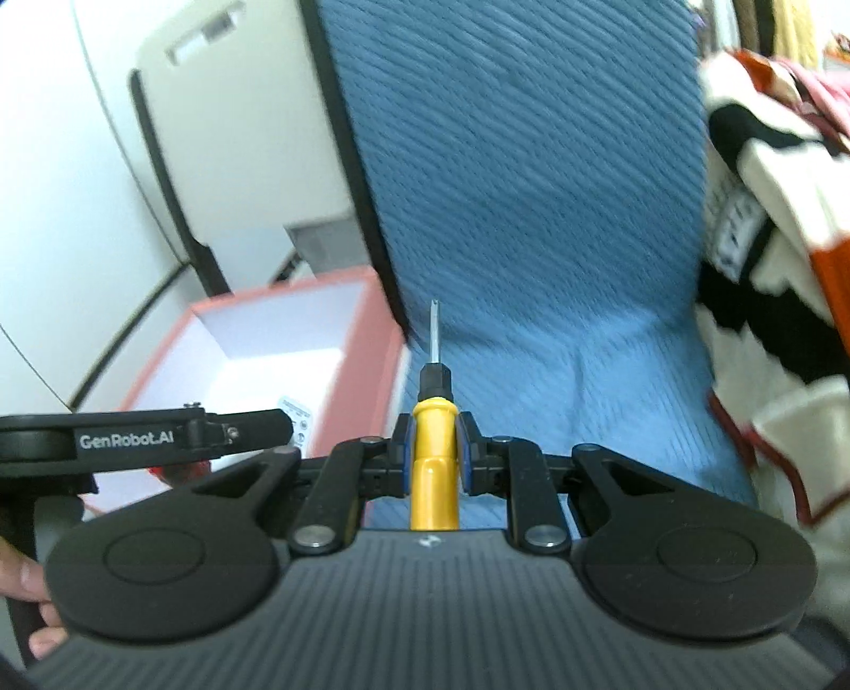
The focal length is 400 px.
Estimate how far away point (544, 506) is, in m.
0.065
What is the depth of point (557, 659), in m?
0.032
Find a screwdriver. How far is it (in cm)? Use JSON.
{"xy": [435, 449], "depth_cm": 12.4}
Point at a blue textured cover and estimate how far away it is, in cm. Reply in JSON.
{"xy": [529, 140], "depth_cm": 33.6}
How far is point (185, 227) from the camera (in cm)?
48.7
